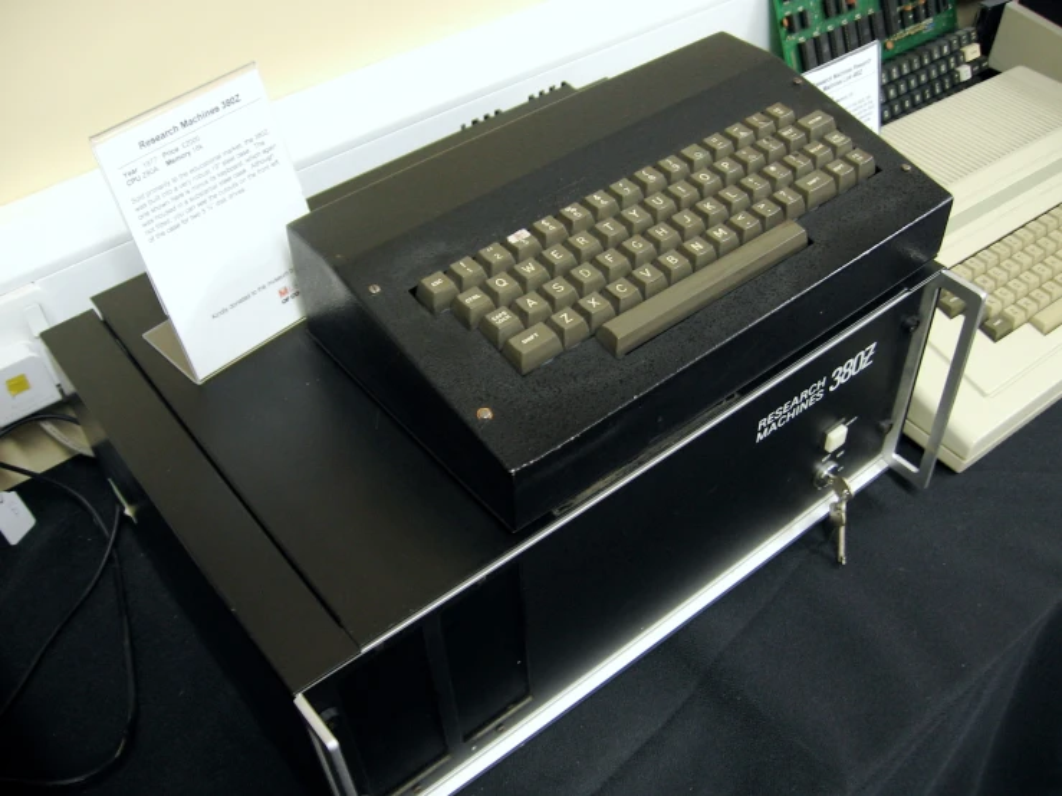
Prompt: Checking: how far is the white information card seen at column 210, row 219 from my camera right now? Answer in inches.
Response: approx. 37.6 inches

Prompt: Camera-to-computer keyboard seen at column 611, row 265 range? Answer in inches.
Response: approx. 37.3 inches

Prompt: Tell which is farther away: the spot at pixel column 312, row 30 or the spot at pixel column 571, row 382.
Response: the spot at pixel column 312, row 30

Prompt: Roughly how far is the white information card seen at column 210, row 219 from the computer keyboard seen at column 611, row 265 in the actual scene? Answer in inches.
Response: approx. 9.9 inches

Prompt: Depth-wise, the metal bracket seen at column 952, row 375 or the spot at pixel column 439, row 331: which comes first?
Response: the spot at pixel column 439, row 331

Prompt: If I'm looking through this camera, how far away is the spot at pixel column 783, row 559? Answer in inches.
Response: approx. 45.6 inches

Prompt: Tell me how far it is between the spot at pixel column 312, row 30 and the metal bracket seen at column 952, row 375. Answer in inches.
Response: approx. 21.7 inches

